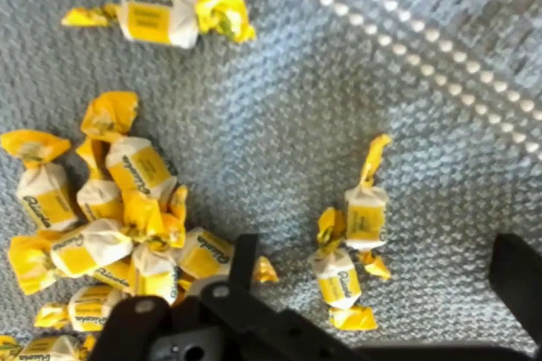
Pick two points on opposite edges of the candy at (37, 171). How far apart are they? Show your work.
Actual size ≈ 3.5 cm
Edges: (33, 130), (45, 229)
Size in the image = √((45 − 33)² + (229 − 130)²) = 100 px
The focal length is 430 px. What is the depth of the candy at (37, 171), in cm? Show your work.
Depth = focal length × actual size ÷ size in the image = 430 × 3.5 ÷ 100 = 15.1 cm
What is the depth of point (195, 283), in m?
0.16
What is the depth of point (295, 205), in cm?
15.7
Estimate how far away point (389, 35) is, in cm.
13.1
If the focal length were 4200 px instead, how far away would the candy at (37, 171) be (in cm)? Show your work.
Depth = focal length × actual size ÷ size in the image = 4200 × 3.5 ÷ 100 = 147.0 cm
